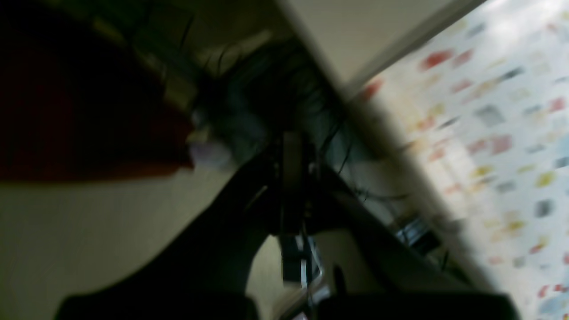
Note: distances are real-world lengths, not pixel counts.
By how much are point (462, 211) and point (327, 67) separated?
0.513 feet

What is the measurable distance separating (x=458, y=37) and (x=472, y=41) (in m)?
0.012

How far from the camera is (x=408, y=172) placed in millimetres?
190

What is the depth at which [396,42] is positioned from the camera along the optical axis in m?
0.197

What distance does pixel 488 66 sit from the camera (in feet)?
0.621

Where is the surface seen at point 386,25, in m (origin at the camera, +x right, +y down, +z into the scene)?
(0.079, -0.113, 0.197)

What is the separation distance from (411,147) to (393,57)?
77 millimetres

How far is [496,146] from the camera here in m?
0.193

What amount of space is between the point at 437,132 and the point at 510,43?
9.1cm

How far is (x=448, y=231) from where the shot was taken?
0.188m

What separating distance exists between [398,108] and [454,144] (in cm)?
5.7

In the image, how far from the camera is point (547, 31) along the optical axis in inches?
7.32

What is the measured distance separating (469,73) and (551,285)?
0.184 m

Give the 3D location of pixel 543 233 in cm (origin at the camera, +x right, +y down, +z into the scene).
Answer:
(20.5, 5.7, 19.1)

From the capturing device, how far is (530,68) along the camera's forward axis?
189 mm

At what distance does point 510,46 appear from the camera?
0.187 m

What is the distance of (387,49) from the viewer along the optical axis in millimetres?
198

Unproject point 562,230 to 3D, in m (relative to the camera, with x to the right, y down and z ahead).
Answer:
(0.220, 0.054, 0.190)
